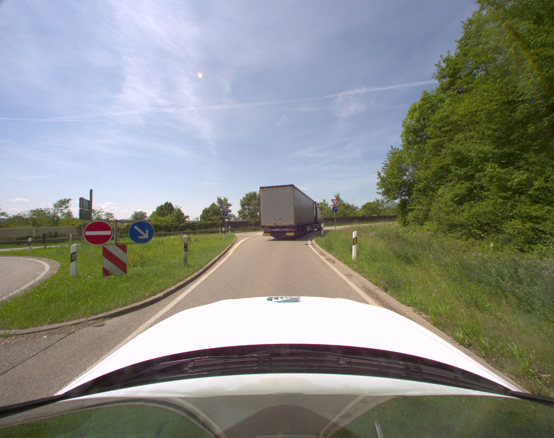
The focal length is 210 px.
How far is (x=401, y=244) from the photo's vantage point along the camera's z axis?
7.09m

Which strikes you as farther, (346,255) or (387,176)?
(387,176)

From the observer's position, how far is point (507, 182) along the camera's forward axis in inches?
301

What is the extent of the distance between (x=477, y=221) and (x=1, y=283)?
18539 mm

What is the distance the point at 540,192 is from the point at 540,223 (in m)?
1.14

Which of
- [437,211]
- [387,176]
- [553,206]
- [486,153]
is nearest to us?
[553,206]

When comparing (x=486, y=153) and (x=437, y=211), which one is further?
(x=437, y=211)

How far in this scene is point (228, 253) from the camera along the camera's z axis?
9.74 m

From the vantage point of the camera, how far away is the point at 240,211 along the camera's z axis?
165 feet

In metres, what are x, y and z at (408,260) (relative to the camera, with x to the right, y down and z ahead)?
(4.15, 1.37, 6.77)

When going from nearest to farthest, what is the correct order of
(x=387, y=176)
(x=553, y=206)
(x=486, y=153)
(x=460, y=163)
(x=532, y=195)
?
(x=553, y=206) < (x=532, y=195) < (x=486, y=153) < (x=460, y=163) < (x=387, y=176)

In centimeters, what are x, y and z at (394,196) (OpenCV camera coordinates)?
(1136, -210, 2077)

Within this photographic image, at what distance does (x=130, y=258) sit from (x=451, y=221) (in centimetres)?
1545

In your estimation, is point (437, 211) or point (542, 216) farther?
point (437, 211)

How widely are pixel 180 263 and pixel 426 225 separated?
16.6 meters

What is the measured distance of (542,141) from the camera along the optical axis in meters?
6.88

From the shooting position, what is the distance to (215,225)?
34621mm

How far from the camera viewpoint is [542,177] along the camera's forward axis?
7103 mm

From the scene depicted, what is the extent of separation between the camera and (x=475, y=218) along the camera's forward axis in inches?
402

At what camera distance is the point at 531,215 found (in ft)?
23.1

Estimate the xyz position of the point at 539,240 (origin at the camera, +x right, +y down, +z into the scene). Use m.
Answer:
(8.65, 0.75, 6.94)

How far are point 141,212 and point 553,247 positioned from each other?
6390cm

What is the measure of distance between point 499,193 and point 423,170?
1150cm
